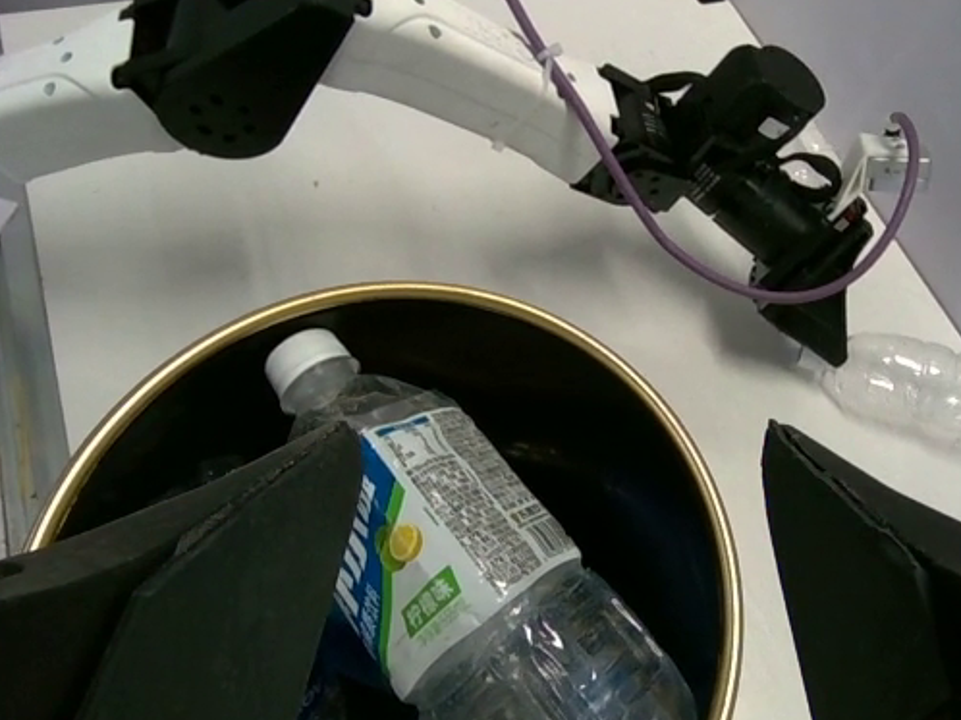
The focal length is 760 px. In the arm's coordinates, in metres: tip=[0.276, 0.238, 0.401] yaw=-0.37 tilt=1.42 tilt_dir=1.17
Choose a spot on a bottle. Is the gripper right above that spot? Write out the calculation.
Bottle: pixel (550, 703)
Going straight down, the gripper lands at: (508, 567)
Error right in the image: about 0.014 m
Error up in the image: about -0.037 m
Image right, in the arm's axes = (cos(yaw), sin(yaw)) = (cos(-0.37), sin(-0.37)) = (0.932, -0.362)
Image up, in the arm's axes = (-sin(yaw), cos(yaw)) = (0.362, 0.932)
Move = error right * image right + error up * image up = 0.014 * (0.932, -0.362) + (-0.037) * (0.362, 0.932) = (0.000, -0.040) m
Goal = tip + move = (0.276, 0.238) + (0.000, -0.040) = (0.276, 0.198) m
Length of the move = sqrt(0.000^2 + (-0.040)^2) = 0.040 m
Lined up (within 0.02 m)? 0.040 >= 0.02, so no
